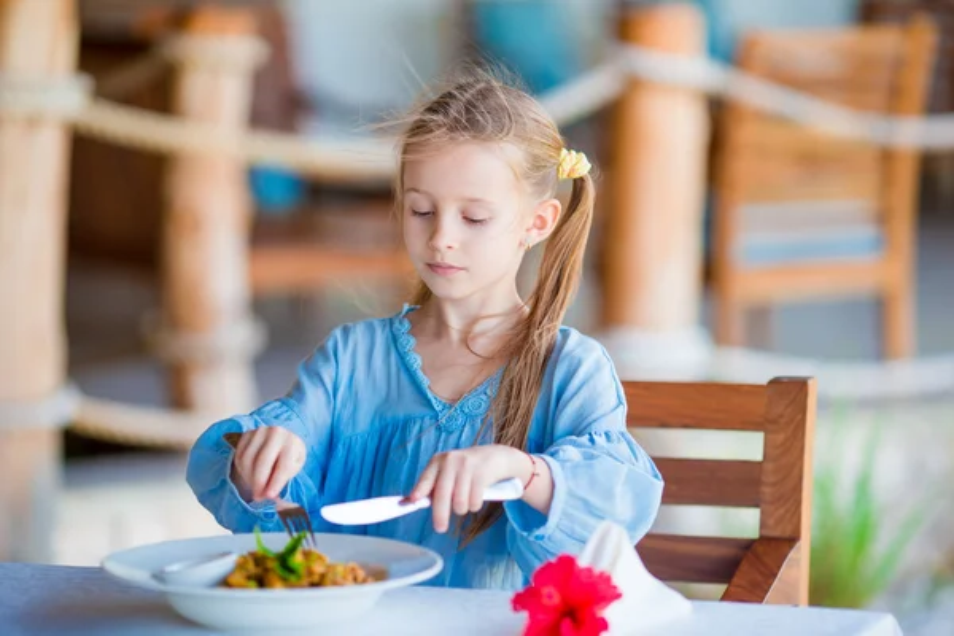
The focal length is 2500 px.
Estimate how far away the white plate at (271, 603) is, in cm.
209.9
